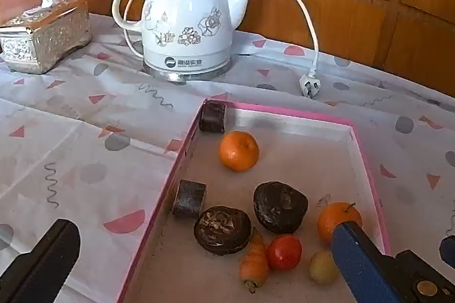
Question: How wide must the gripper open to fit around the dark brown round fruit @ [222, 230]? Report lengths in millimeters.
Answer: approximately 44mm

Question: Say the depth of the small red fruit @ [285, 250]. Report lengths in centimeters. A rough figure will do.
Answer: approximately 20cm

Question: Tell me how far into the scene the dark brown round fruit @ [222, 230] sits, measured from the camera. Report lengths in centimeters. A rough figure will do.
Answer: approximately 22cm

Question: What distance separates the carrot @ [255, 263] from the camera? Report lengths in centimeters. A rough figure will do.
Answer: approximately 20cm

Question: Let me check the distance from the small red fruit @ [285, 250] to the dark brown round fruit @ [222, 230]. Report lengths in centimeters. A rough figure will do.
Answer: approximately 5cm

